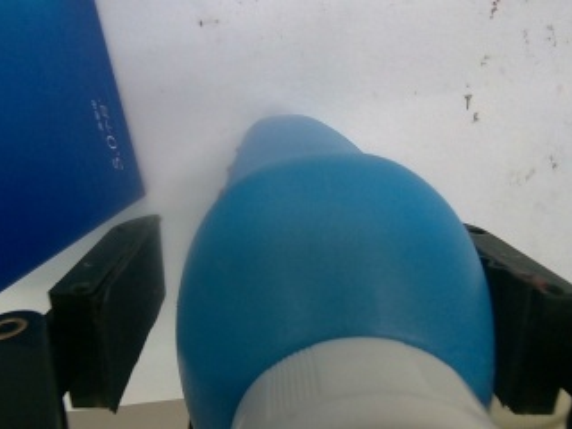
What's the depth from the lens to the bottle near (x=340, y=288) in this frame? 0.052 meters
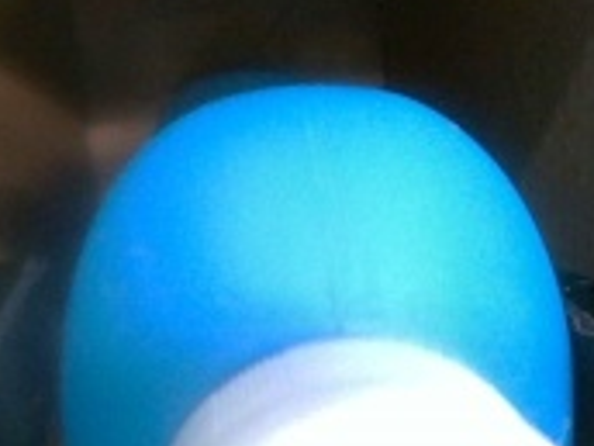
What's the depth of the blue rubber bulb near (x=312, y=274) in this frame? 0.061 meters
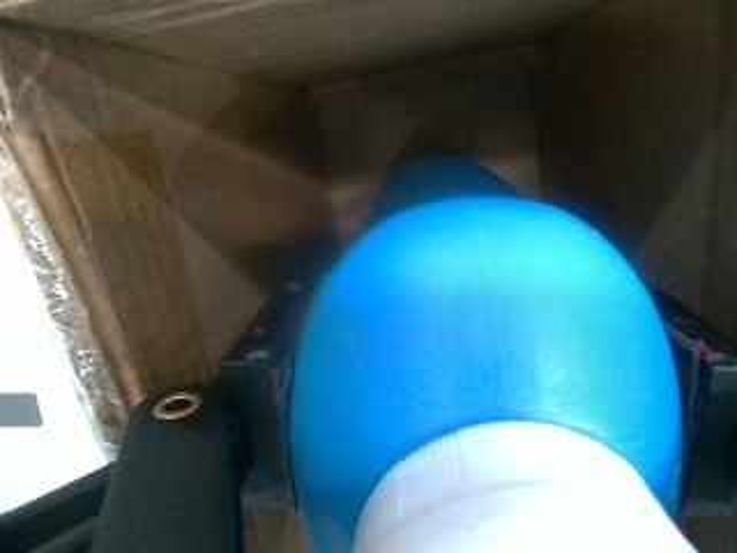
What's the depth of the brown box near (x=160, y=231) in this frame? 0.085 meters
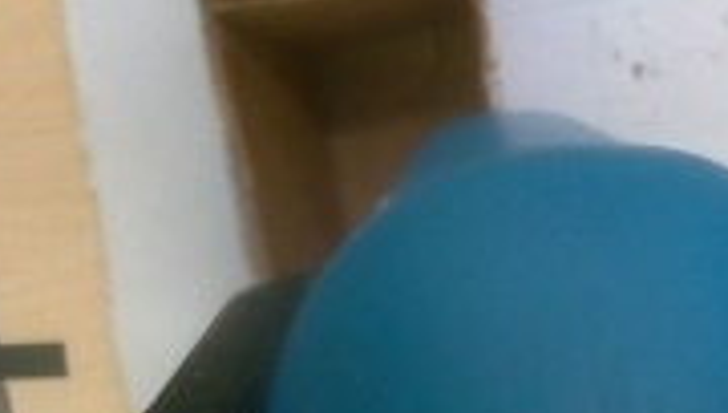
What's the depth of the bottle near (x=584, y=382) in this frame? 0.064 meters
